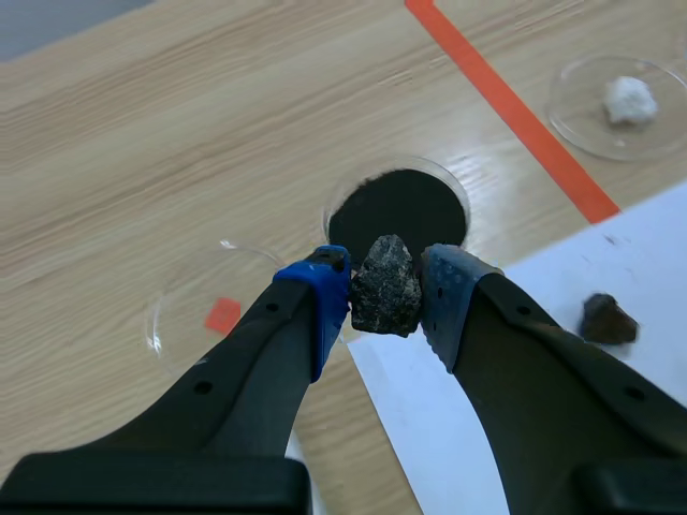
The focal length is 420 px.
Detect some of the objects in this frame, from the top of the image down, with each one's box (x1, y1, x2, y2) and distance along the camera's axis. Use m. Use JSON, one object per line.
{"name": "red tape strip", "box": [406, 0, 620, 223], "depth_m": 0.260}
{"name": "petri dish", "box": [547, 56, 687, 161], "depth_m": 0.278}
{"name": "white rock", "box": [604, 76, 658, 124], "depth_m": 0.261}
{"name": "black powder", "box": [328, 170, 467, 269], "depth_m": 0.260}
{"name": "white paper sheet", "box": [349, 182, 687, 515], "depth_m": 0.231}
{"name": "petri dish", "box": [144, 240, 282, 377], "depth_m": 0.259}
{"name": "red square", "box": [205, 297, 240, 335], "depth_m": 0.252}

